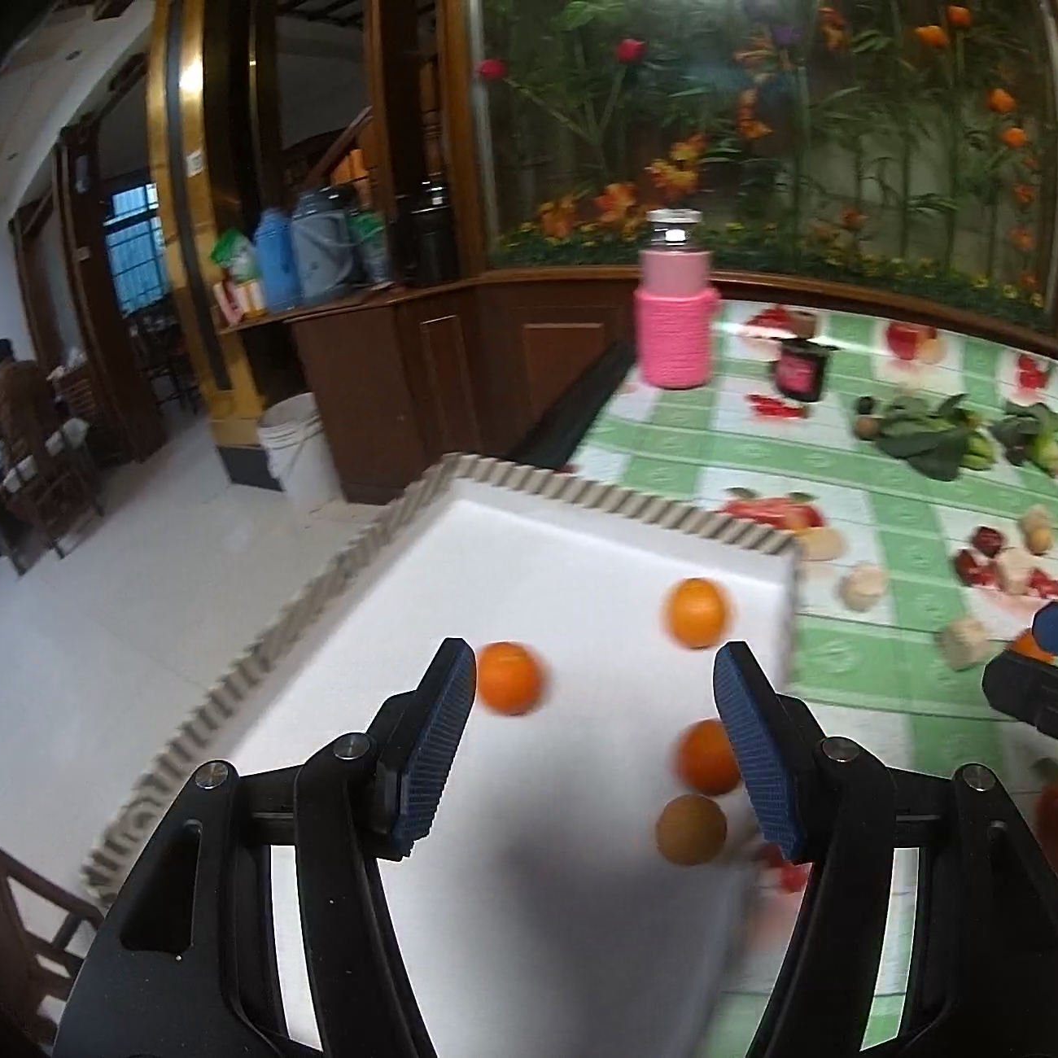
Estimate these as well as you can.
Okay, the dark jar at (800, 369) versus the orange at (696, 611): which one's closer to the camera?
orange
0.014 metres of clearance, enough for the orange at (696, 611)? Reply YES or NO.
NO
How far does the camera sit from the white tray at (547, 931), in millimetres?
137
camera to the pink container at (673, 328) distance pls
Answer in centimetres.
46.3
